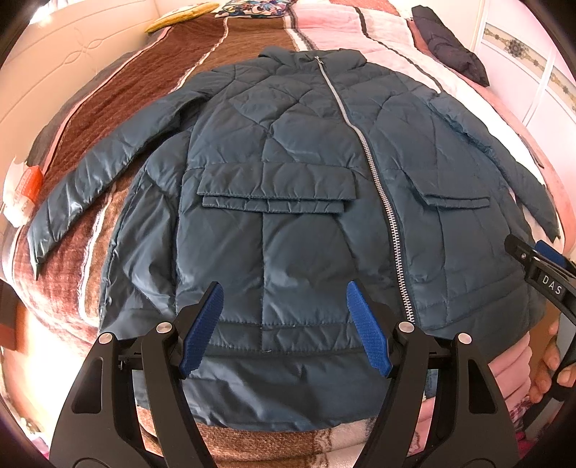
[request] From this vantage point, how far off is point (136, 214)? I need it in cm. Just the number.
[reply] 19.3
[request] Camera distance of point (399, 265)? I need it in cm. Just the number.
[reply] 19.2
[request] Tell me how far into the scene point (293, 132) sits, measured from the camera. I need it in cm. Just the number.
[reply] 25.3
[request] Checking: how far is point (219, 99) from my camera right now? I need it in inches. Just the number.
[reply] 12.1
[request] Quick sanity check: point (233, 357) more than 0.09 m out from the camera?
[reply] yes
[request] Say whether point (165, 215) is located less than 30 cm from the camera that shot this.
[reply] yes
